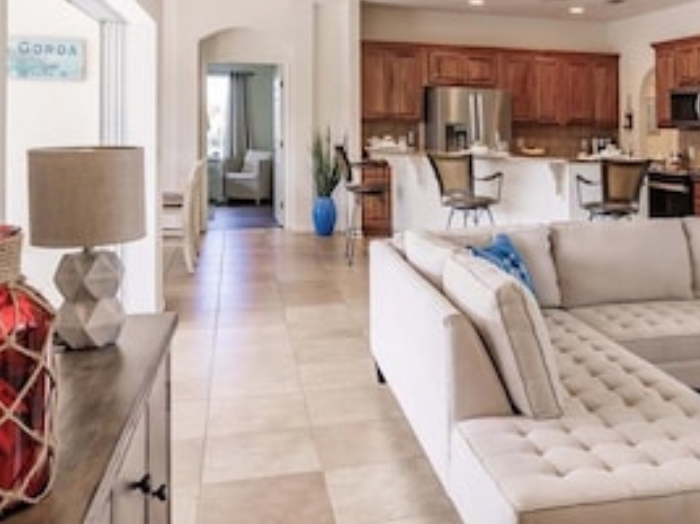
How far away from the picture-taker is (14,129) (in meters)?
3.24

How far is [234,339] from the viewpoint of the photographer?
5.11 m

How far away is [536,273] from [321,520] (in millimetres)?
1650

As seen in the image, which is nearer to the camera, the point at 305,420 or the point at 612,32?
the point at 305,420

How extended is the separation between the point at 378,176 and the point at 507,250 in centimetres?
523

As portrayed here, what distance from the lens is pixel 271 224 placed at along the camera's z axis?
431 inches

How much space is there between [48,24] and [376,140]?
6.01m

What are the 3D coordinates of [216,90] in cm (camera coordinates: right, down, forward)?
(-235, -316, 1418)

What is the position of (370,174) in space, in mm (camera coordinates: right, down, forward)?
(269, -1026, 8794)

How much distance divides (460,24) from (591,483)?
8137mm

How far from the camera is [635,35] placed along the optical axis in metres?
9.09

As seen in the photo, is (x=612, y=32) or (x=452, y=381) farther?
(x=612, y=32)

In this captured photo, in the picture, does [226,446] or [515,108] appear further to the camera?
[515,108]

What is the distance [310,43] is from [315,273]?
3.48 m

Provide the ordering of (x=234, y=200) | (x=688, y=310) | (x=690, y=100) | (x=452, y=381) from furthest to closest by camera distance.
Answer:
(x=234, y=200)
(x=690, y=100)
(x=688, y=310)
(x=452, y=381)

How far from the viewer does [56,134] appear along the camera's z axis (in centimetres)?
368

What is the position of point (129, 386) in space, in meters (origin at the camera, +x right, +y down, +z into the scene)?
(-0.35, 0.20, 1.39)

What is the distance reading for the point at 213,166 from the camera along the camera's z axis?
46.0ft

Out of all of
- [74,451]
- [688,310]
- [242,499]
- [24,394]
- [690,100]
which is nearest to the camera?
[24,394]

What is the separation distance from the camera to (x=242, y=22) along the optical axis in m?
9.13

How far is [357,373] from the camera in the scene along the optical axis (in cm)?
434

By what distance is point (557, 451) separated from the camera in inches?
84.2

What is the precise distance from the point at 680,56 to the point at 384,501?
6748 mm
